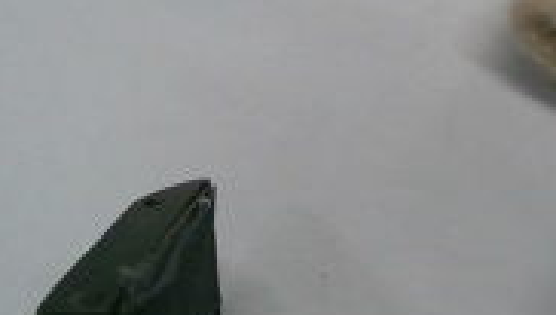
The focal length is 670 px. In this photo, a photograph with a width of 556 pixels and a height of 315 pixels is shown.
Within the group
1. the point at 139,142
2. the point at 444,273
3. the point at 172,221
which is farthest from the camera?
the point at 139,142

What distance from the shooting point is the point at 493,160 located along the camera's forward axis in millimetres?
121

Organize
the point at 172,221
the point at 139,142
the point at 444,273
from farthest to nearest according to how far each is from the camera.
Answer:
the point at 139,142, the point at 444,273, the point at 172,221

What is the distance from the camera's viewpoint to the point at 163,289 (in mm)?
72

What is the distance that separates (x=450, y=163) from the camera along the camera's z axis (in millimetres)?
121

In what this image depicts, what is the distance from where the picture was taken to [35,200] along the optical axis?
0.128m

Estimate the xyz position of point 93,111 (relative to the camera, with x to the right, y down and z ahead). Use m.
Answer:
(-0.036, -0.009, 0.137)

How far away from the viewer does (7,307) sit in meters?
0.117

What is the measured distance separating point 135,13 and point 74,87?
0.022m

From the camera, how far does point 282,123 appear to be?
0.130 metres

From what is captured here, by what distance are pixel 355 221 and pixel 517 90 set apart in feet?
0.143

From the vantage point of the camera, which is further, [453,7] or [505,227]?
[453,7]

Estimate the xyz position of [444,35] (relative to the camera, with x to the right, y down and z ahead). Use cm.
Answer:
(3.5, -2.6, 13.8)

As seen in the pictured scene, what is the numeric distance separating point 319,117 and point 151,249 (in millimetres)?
62

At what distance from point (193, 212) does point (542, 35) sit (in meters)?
0.075

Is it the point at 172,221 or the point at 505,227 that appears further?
the point at 505,227

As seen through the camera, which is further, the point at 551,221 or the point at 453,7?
the point at 453,7

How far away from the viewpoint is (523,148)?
0.398ft

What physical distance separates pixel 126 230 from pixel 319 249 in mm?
44

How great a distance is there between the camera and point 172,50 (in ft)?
0.471

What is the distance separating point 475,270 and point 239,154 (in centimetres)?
4.9

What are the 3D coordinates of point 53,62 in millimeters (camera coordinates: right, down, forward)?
(-45, -19, 145)

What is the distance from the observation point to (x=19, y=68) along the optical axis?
14.5 cm
